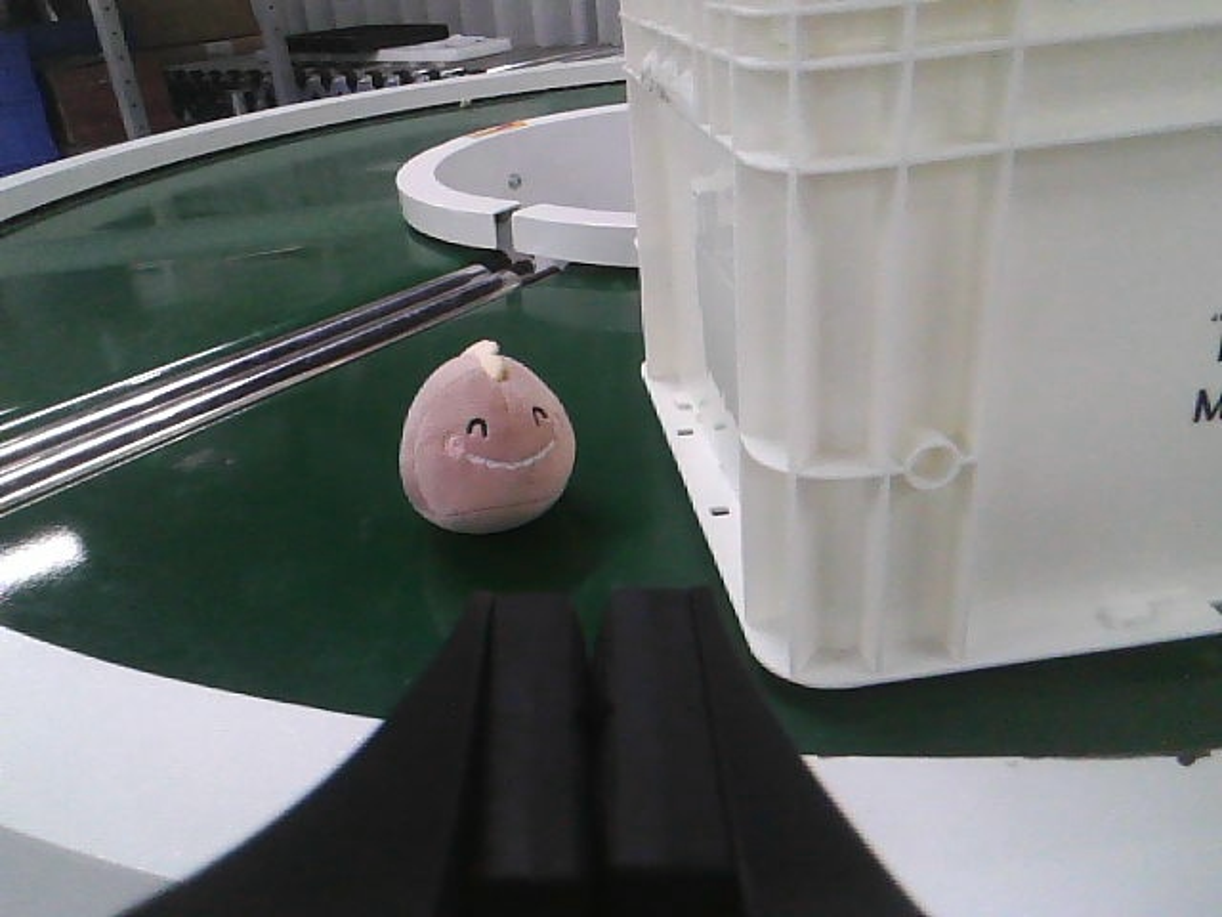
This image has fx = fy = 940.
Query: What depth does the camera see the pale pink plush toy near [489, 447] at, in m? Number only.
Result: 0.391
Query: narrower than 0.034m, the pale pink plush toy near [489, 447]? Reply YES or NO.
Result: NO
